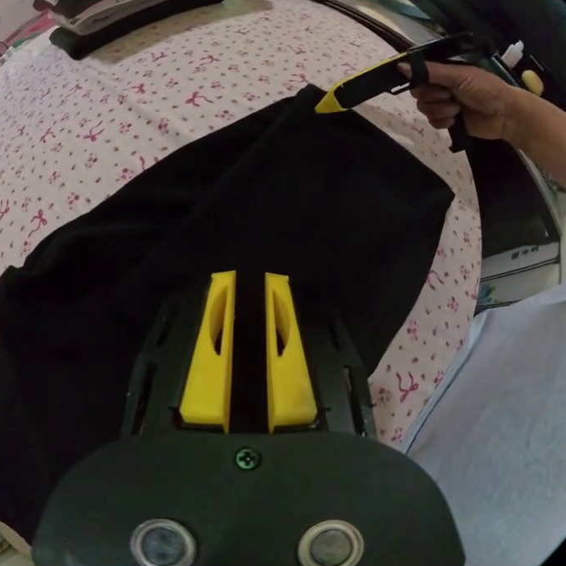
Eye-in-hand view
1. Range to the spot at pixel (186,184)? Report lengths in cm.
20.6 cm
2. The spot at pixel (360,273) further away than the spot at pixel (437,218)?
no
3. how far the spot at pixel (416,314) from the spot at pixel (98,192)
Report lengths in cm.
38.4 cm
